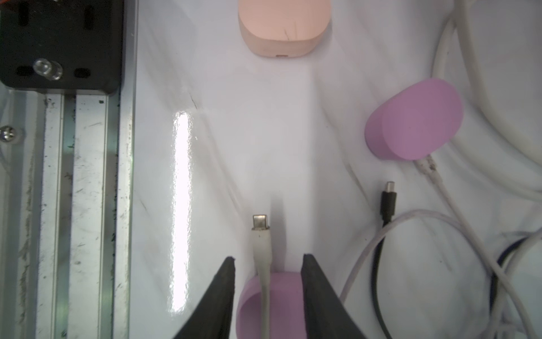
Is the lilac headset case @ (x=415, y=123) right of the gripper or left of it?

Right.

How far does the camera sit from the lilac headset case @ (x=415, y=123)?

Around 11.6 centimeters.

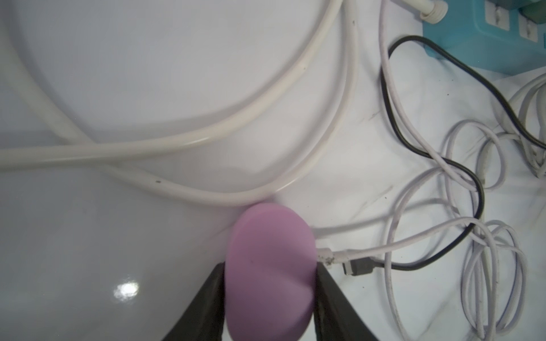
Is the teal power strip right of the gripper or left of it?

Right.

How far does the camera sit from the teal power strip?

Around 13.7 centimeters.

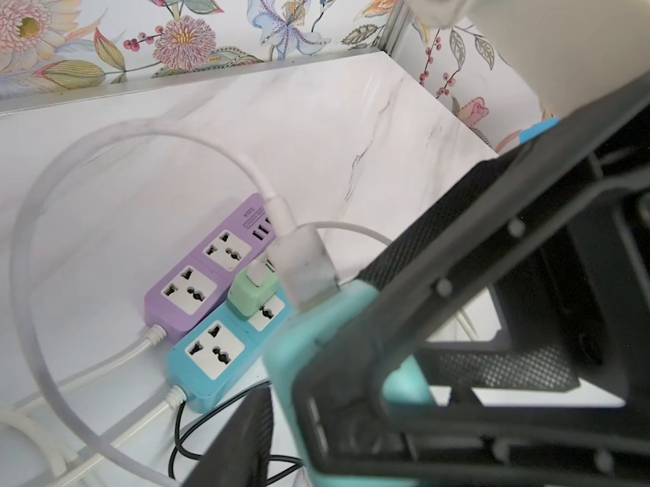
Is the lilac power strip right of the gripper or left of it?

Left.

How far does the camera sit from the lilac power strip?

Around 33.1 centimeters.

